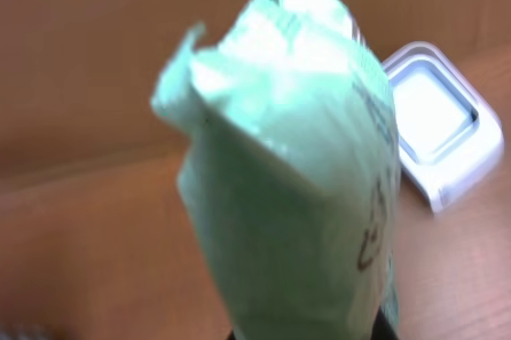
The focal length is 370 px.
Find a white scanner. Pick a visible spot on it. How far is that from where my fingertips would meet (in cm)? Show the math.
Where the fingertips would meet: at (302, 296), depth ~ 9.5 cm
White scanner: at (443, 129), depth ~ 32.5 cm
Ahead = object depth - fingertip depth = 32.5 - 9.5 = 23.0 cm
Right of the fingertips ~ 12.1 cm
Down from the fingertips ~ -6.4 cm
Straight-line distance = sqrt(ahead**2 + right**2 + down**2) = sqrt(23.0**2 + 12.1**2 + (-6.4)**2) = 26.8 cm
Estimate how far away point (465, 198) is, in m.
0.366
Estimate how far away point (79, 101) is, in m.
0.403
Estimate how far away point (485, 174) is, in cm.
36.9
